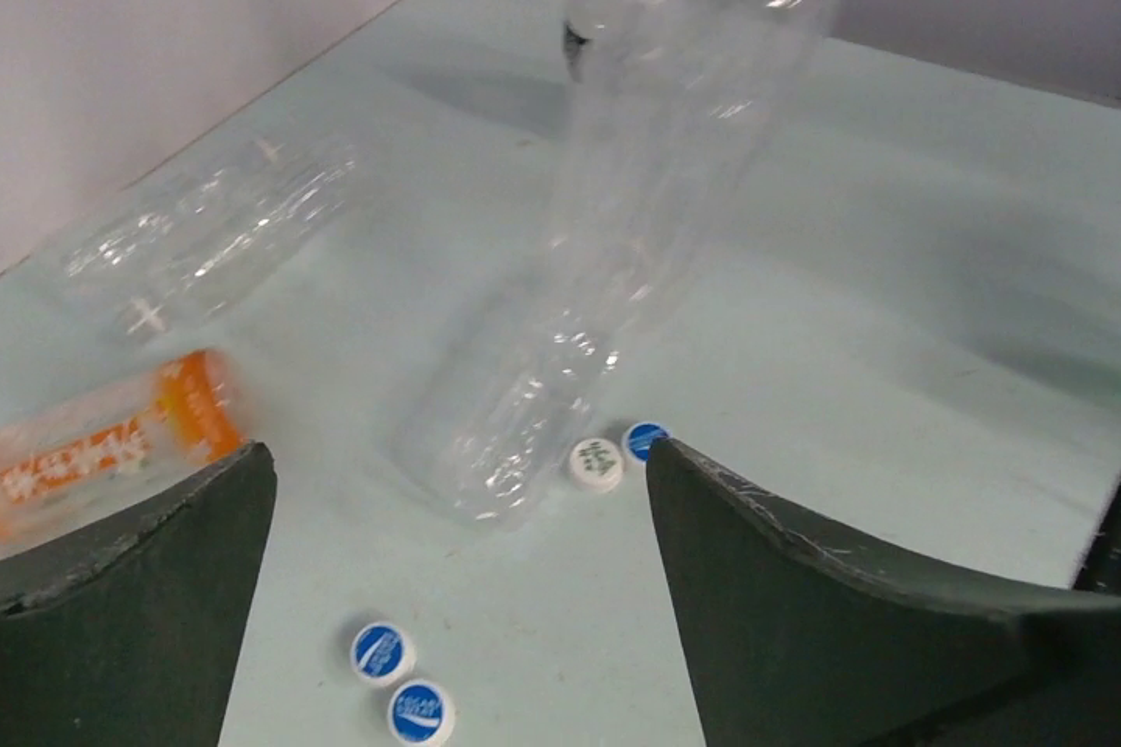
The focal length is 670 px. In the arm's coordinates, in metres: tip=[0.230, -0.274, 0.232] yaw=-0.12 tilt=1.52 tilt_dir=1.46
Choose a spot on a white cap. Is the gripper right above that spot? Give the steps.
White cap: at (421, 711)
Spot straight below the gripper: (526, 676)
Offset right in the picture ≈ -0.049 m
Offset up in the picture ≈ -0.017 m
Picture right, in the arm's axes = (cos(yaw), sin(yaw)) = (cos(-0.12), sin(-0.12)) = (0.993, -0.120)
Picture up, in the arm's axes = (-sin(yaw), cos(yaw)) = (0.120, 0.993)
Move = offset right × picture right + offset up × picture up = -0.049 × (0.993, -0.120) + (-0.017) × (0.120, 0.993) = (-0.051, -0.011) m
Target = tip + move = (0.230, -0.274) + (-0.051, -0.011) = (0.179, -0.285) m
Length of the move = √((-0.051)² + (-0.011)²) = 0.052 m
Lined up (within 0.02 m)? 0.052 ≥ 0.02, so no
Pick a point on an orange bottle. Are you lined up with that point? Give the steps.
Orange bottle: at (151, 427)
Spot straight below the gripper: (526, 676)
Offset right in the picture ≈ -0.199 m
Offset up in the picture ≈ 0.125 m
Picture right, in the arm's axes = (cos(yaw), sin(yaw)) = (cos(-0.12), sin(-0.12)) = (0.993, -0.120)
Picture up, in the arm's axes = (-sin(yaw), cos(yaw)) = (0.120, 0.993)
Move = offset right × picture right + offset up × picture up = -0.199 × (0.993, -0.120) + 0.125 × (0.120, 0.993) = (-0.183, 0.148) m
Target = tip + move = (0.230, -0.274) + (-0.183, 0.148) = (0.047, -0.126) m
Length of the move = √((-0.183)² + 0.148²) = 0.235 m
Lined up (within 0.02 m)? 0.235 ≥ 0.02, so no
